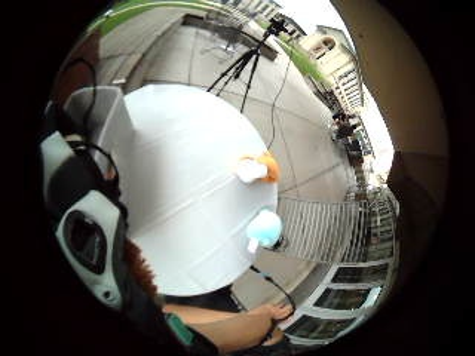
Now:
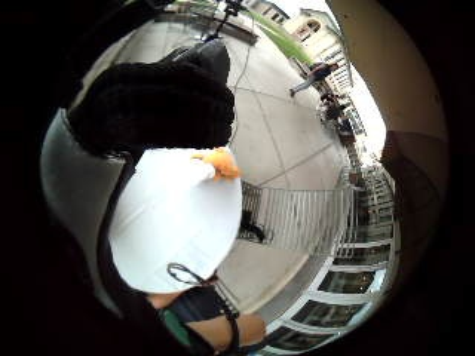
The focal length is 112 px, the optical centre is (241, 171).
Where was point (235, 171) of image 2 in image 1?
[276, 175]
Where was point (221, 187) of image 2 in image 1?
[263, 190]
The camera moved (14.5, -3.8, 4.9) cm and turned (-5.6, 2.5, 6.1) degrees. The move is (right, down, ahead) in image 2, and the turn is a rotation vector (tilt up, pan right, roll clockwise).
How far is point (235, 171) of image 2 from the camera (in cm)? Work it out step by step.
Same point in image 1: (276, 175)
Lens distortion: small
Corrected for the turn = (276, 175) rotated by (5.6, -2.5, -6.1) degrees = (270, 161)
Shift in x = 270 - 235 = 35 px
Pixels from centre = 270 - 241 = 29 px
Depth = (focal length * move right - pixels from centre * move ahead) / shift = (112 * 14.5 - 29 * 4.9) / 35 = (1624 - 142.1) / 35 = 1481.9 / 35 = 42.3 cm
